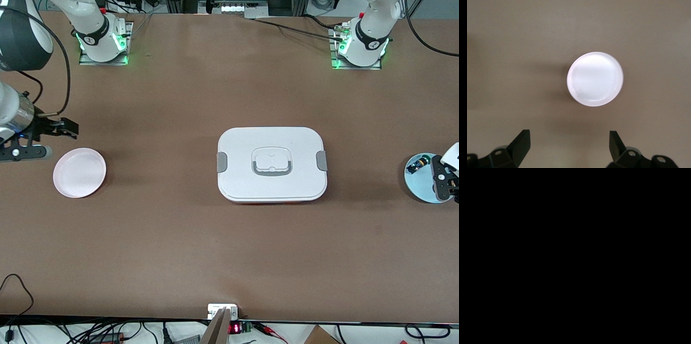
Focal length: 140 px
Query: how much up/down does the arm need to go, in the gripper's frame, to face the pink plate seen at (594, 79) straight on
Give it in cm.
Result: Moving 4.2cm up aligns it.
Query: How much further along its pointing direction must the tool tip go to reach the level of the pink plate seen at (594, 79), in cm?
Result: Around 30.5cm to go.
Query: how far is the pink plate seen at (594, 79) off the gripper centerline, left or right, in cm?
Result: It's 6.4cm right.
